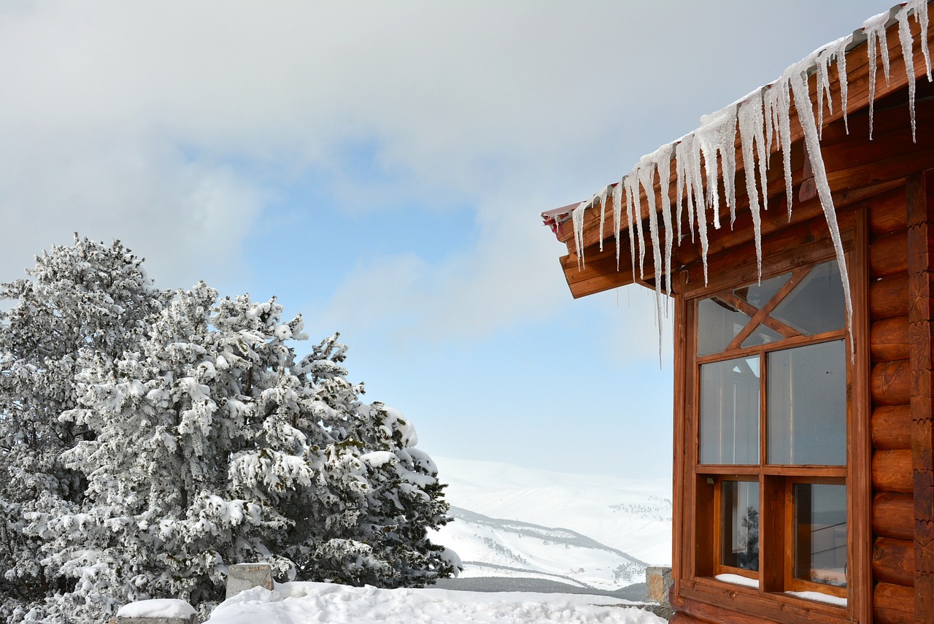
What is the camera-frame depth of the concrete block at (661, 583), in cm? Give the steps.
Edges: (661, 566), (661, 604)
Physical span parallel to the image plane ≈ 36.1 cm
Span in the image = 604 - 566 = 38 px
Focal length ≈ 780 px
Depth = focal length * physical span / span in the image = 780 * 36.1 / 38 = 741.0 cm
